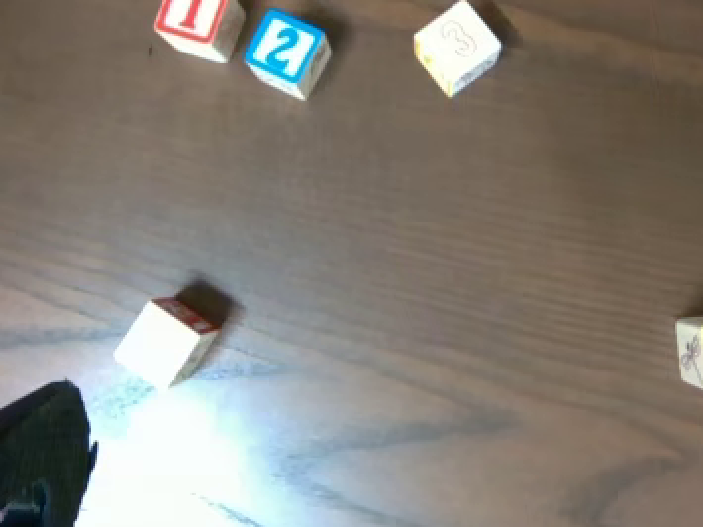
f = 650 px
Of the pale block at 169,337 and the cube at 456,42, how many sit further right in the photo than the cube at 456,42: one or none? Answer: None.
Suppose the cube at 456,42 slid a tiny bit right within the picture. Would its on-screen distance from the pale block at 169,337 grow? Answer: Yes.
